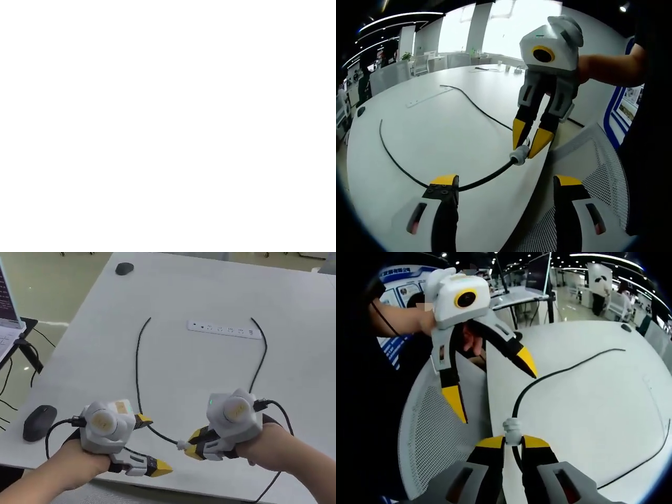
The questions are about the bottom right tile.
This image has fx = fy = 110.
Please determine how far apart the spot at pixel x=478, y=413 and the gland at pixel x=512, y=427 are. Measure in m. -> 0.184 m
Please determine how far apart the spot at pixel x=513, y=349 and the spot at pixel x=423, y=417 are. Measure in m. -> 0.212 m
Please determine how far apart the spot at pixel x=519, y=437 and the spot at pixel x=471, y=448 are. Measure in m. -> 0.168 m
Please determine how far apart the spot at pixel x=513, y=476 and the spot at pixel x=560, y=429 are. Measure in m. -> 0.141 m
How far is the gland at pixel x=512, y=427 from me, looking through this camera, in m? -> 0.115 m
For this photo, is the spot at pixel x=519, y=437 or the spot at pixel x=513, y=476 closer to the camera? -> the spot at pixel x=519, y=437
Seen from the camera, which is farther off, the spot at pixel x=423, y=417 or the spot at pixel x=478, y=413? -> the spot at pixel x=478, y=413
